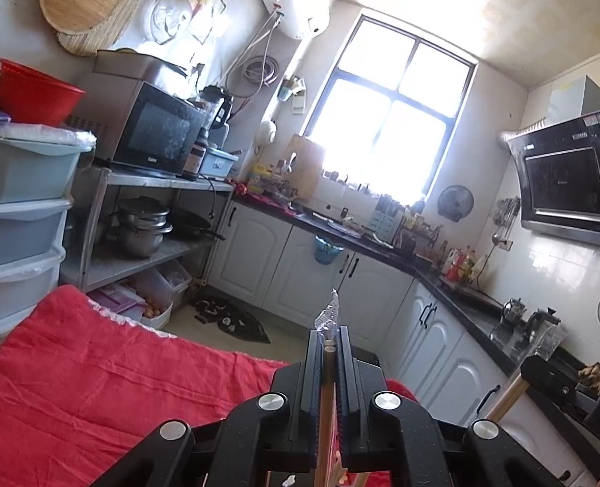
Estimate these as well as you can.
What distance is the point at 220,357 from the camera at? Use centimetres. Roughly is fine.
approximately 55cm

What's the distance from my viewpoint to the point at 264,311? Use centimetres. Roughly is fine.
approximately 206cm

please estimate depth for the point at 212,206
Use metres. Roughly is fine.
approximately 1.94m

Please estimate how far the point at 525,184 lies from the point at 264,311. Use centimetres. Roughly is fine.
approximately 188cm

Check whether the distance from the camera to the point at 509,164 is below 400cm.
yes

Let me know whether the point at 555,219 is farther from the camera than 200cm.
no

